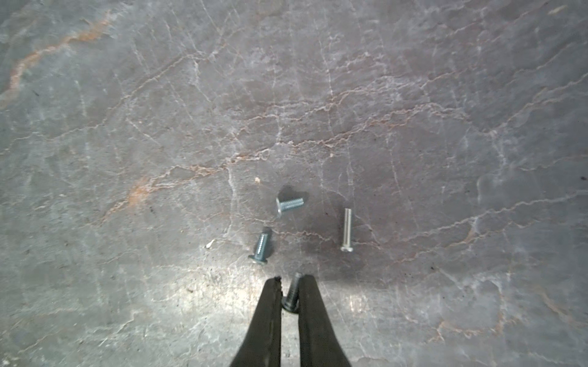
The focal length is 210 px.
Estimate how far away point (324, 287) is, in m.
0.121
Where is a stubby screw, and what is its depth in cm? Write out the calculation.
Position in the image: (284, 205)
Edges: (277, 207), (303, 204)
Apparent span = √((303 - 277)² + (207 - 204)²) = 26 px
True span ≈ 1.5 cm
Distance = focal length · true span / apparent span = 210 · 1.5 / 26 = 12.1 cm
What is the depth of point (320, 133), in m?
0.118
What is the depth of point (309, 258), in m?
0.121
